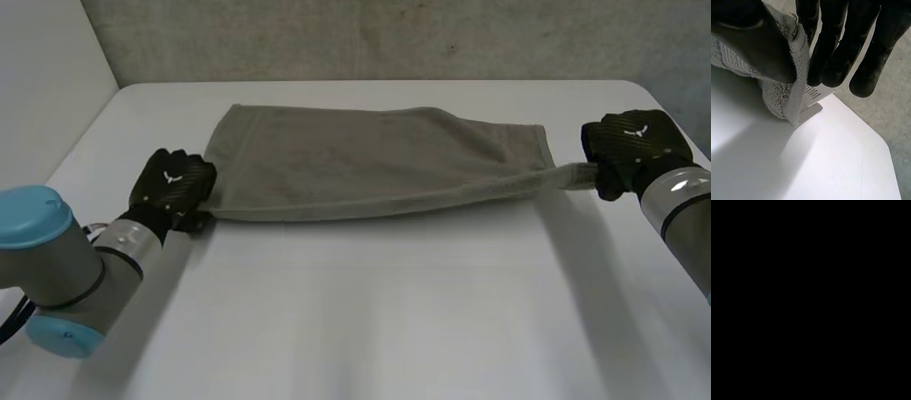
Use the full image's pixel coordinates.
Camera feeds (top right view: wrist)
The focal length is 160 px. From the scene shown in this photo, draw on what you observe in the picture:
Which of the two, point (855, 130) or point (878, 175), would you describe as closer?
point (878, 175)

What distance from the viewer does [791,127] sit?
1.013 feet

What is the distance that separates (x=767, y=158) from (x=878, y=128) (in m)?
0.518

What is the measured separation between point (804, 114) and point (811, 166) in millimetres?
137

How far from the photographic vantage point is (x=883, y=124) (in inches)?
24.50

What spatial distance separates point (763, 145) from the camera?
0.238m

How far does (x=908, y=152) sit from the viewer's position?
623 mm

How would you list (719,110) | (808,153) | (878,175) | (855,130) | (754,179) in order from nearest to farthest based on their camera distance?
(754,179) < (719,110) < (808,153) < (878,175) < (855,130)

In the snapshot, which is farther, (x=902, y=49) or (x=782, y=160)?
(x=902, y=49)

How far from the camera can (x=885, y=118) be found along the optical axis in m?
0.614

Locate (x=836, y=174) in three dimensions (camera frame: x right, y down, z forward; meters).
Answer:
(0.046, 0.133, 0.293)

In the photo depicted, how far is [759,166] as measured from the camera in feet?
0.689

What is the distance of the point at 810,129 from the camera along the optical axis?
1.139 feet

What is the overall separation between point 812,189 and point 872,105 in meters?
0.454

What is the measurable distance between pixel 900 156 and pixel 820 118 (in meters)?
0.428

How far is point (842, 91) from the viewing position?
63.5cm

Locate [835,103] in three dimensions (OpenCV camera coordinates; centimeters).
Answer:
(8.7, 1.2, 58.0)
